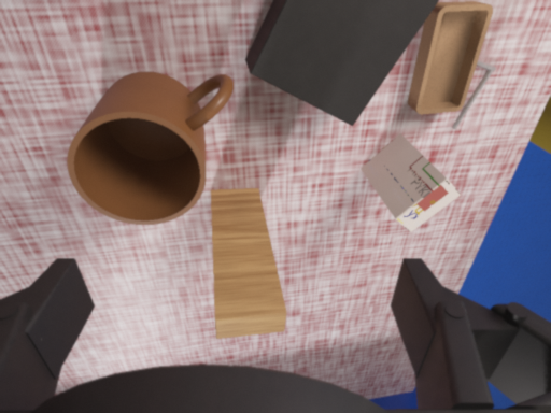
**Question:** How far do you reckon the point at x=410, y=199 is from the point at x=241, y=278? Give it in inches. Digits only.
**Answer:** 7

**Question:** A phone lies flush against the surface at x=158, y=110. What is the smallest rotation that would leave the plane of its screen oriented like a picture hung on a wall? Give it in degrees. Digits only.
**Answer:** 0

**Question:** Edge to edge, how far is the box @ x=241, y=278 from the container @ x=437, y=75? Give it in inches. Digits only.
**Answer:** 7

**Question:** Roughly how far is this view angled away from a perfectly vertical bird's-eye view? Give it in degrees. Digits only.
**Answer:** 38

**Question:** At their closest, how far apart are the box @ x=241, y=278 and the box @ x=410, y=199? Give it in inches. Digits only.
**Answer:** 5

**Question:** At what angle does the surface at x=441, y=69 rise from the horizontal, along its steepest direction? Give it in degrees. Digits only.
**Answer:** 0

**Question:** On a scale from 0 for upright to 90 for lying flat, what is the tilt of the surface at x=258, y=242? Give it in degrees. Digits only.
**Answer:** 0

